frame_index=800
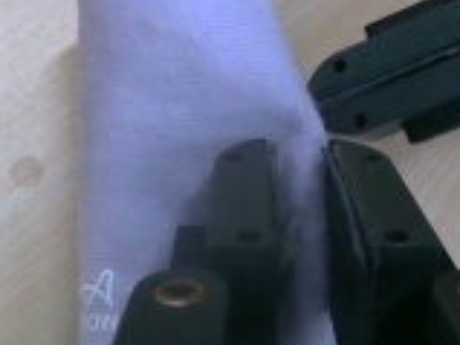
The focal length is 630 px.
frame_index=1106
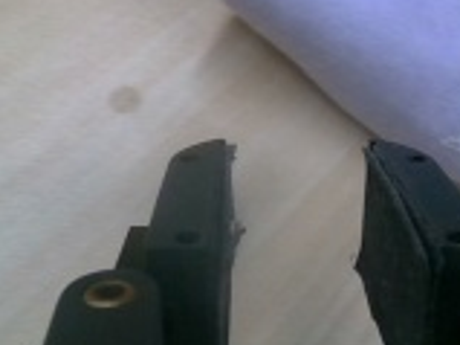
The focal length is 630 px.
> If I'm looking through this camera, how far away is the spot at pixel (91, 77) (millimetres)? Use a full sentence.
The spot at pixel (91, 77) sits 135 millimeters from the camera.
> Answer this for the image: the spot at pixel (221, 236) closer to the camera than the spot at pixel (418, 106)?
yes
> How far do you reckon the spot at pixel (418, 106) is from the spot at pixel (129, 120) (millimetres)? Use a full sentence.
The direct distance between the spot at pixel (418, 106) and the spot at pixel (129, 120) works out to 61 millimeters.
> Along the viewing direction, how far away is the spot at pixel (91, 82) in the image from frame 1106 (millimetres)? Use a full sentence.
The distance from the camera to the spot at pixel (91, 82) in the image from frame 1106 is 135 millimeters.
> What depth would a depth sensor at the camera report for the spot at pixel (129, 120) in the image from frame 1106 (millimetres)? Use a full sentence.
The camera sees the spot at pixel (129, 120) in the image from frame 1106 at a depth of 135 millimeters.
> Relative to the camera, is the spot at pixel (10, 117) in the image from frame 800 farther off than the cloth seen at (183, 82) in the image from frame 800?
yes
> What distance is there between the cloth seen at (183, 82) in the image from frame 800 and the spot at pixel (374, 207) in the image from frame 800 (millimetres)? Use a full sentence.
The real-world distance between the cloth seen at (183, 82) in the image from frame 800 and the spot at pixel (374, 207) in the image from frame 800 is approximately 31 millimeters.
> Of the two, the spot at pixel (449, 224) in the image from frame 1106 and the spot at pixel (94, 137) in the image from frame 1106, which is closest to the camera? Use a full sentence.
Of the spot at pixel (94, 137) in the image from frame 1106 and the spot at pixel (449, 224) in the image from frame 1106, the one nearer the lens is the spot at pixel (449, 224) in the image from frame 1106.
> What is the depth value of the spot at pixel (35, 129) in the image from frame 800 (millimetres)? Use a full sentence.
The distance between the lens and the spot at pixel (35, 129) in the image from frame 800 is 131 millimeters.
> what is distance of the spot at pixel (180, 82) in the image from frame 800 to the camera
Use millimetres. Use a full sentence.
The picture puts the spot at pixel (180, 82) in the image from frame 800 at a depth of 88 millimeters.
